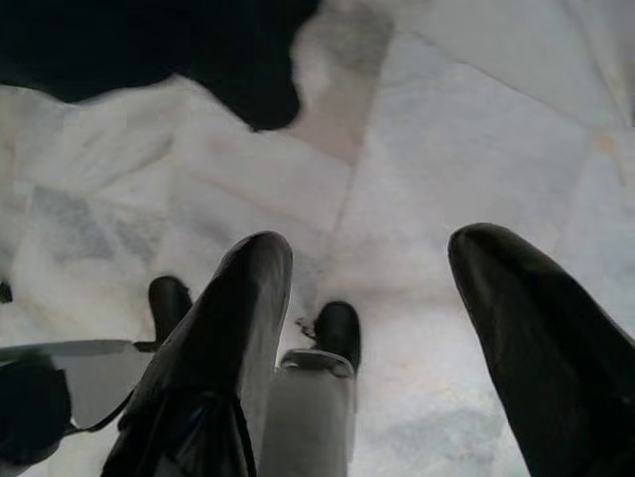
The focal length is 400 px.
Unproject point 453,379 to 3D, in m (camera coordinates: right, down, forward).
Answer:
(0.204, 0.224, 0.604)

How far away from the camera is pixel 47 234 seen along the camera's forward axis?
2.277ft

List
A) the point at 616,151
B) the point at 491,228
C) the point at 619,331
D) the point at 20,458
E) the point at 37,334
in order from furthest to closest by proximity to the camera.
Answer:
the point at 37,334 > the point at 616,151 > the point at 20,458 > the point at 491,228 > the point at 619,331

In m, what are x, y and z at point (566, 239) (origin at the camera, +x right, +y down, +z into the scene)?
(0.367, 0.014, 0.594)

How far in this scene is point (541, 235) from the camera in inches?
23.52

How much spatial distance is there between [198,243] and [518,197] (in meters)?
0.50

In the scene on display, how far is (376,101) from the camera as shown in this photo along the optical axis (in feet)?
2.04

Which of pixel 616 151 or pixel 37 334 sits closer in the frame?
pixel 616 151

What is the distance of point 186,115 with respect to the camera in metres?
0.66

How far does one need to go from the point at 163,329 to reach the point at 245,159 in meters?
0.30

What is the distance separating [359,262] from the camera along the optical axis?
62.1 centimetres

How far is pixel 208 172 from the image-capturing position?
0.65 m

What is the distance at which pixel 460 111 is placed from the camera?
608 millimetres

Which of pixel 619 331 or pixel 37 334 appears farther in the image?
pixel 37 334

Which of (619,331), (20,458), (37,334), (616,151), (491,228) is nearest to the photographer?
(619,331)

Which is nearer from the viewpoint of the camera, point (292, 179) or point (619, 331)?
point (619, 331)

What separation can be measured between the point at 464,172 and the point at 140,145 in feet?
1.73

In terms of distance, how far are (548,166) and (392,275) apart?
0.928ft

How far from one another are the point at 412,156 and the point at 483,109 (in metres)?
0.13

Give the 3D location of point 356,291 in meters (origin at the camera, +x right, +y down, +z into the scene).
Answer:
(0.058, 0.094, 0.621)

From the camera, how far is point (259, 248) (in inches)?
3.32

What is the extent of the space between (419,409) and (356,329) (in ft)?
0.52

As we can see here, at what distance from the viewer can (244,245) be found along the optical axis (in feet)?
0.28
